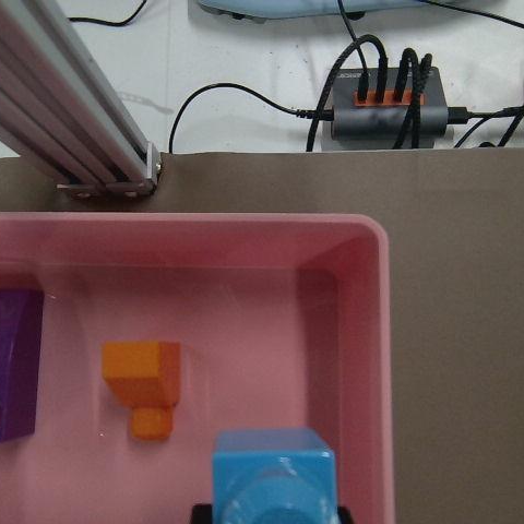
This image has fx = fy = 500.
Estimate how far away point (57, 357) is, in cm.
34.1
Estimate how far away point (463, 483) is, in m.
0.30
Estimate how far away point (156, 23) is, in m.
0.50
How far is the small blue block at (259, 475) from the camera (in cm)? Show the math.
Actual size ≈ 3.6 cm
Edges: (213, 475), (335, 475)
Size in pixels = 335 - 213 = 122 px
Depth = focal length * actual size / size in pixels = 500 * 3.6 / 122 = 14.8 cm
